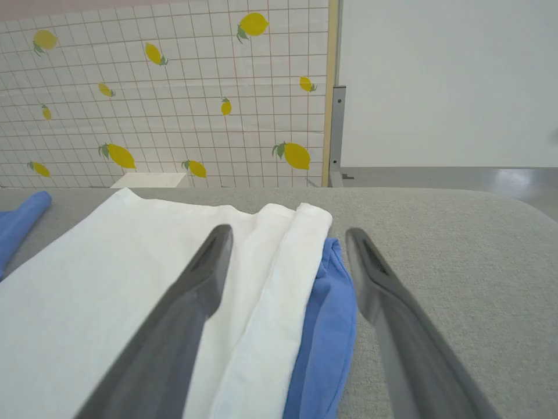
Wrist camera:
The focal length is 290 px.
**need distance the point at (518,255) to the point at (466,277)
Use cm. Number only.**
8.0

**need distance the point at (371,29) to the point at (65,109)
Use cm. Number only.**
96.5

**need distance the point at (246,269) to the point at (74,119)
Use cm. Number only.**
94.7

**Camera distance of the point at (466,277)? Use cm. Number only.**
26.5

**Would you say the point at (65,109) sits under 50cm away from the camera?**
No

